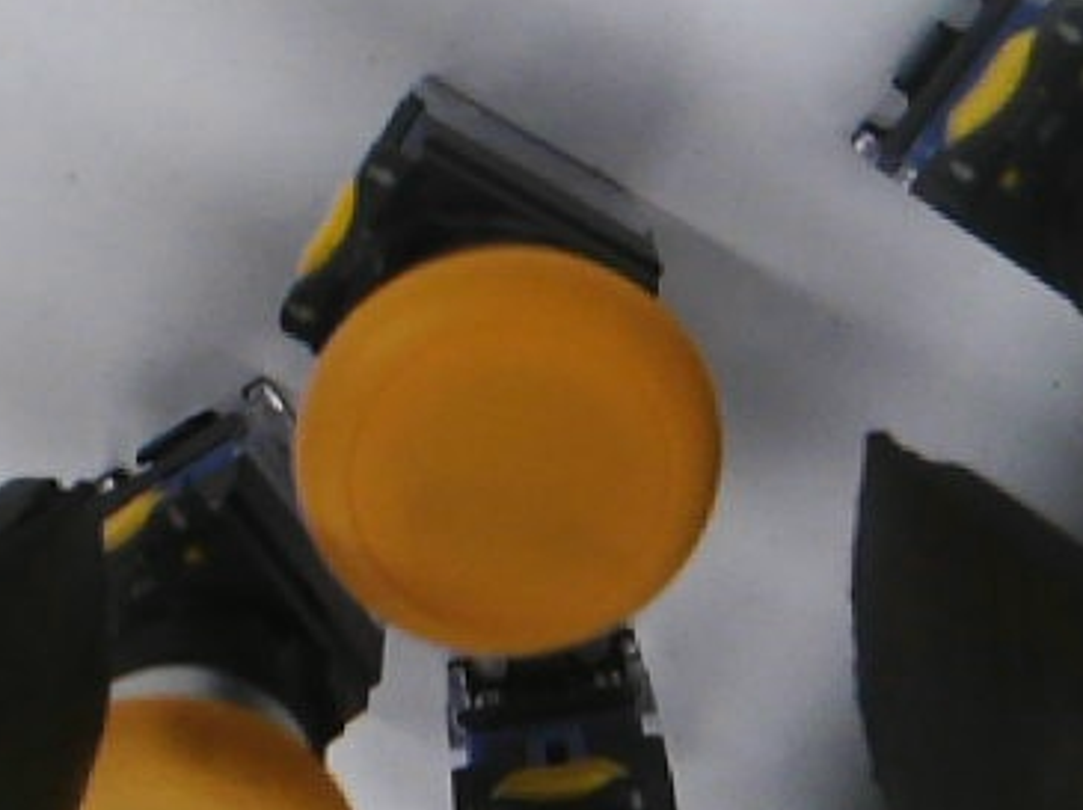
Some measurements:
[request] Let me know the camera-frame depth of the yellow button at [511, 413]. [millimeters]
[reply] It's roughly 128 millimeters from the lens.
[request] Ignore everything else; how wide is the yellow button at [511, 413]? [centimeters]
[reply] 3.8 centimeters wide.
